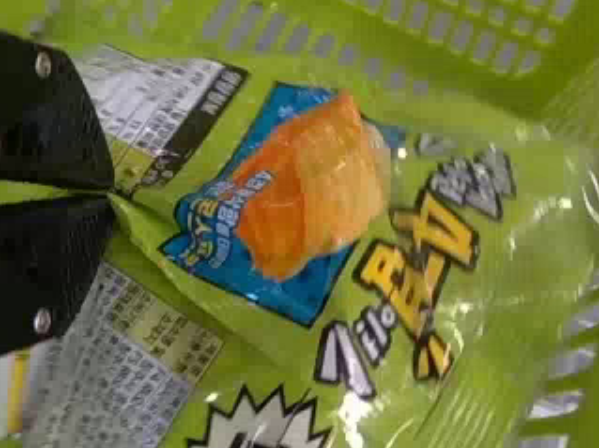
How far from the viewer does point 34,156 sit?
0.485 feet

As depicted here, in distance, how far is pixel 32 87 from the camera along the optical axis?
0.479 feet

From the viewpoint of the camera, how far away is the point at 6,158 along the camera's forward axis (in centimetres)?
14.1

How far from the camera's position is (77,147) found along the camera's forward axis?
0.158m

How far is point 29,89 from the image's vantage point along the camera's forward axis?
5.70 inches

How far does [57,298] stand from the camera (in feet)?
0.503
